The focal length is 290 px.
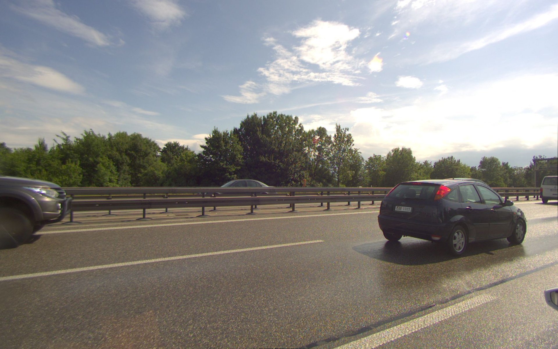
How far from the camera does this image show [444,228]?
5.50 metres

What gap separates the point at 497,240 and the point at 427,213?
300 centimetres

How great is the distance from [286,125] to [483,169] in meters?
63.7

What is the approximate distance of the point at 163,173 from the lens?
35.4m

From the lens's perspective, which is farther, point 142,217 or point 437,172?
point 437,172

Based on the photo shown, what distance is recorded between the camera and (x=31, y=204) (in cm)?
606

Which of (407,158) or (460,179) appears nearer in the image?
(407,158)

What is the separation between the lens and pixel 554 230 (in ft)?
27.9

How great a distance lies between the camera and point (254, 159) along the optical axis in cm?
4014

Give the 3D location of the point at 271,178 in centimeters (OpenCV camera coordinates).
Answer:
(-131, 19, 3831)

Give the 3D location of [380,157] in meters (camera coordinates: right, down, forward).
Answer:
(24.03, -4.52, 68.96)

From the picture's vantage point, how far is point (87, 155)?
1840 inches

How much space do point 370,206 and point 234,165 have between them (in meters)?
31.9

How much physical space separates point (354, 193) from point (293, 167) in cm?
2617

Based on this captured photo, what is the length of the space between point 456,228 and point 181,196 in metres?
8.17

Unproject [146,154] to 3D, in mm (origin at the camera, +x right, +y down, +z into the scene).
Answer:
(-25950, -4095, 55154)

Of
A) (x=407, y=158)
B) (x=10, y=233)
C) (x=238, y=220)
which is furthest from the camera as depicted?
(x=407, y=158)

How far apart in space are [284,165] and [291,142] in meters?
6.80

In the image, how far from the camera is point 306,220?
9.24 meters

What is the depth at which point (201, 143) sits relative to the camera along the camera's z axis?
38170 millimetres

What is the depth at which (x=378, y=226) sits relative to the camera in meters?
5.91

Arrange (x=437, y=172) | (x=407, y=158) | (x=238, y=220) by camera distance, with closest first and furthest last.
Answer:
1. (x=238, y=220)
2. (x=407, y=158)
3. (x=437, y=172)

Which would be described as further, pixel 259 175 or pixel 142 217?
pixel 259 175
